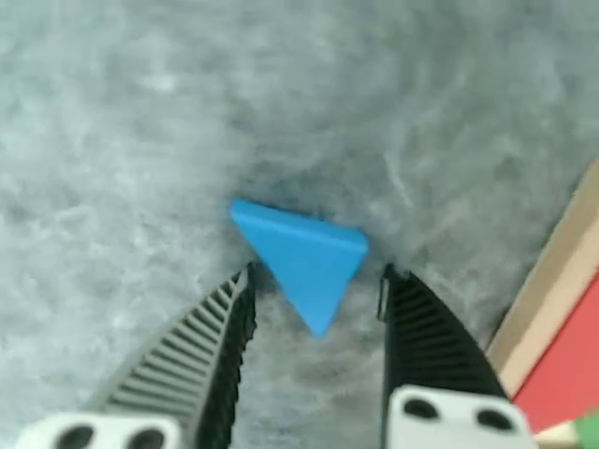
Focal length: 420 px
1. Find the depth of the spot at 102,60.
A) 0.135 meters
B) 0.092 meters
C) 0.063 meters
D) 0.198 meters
B
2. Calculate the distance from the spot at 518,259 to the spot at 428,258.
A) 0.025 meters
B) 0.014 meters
A
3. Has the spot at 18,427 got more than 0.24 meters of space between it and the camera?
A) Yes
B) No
B
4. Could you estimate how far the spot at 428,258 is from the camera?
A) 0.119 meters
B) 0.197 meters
A
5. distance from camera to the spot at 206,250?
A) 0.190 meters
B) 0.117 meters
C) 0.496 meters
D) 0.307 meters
B
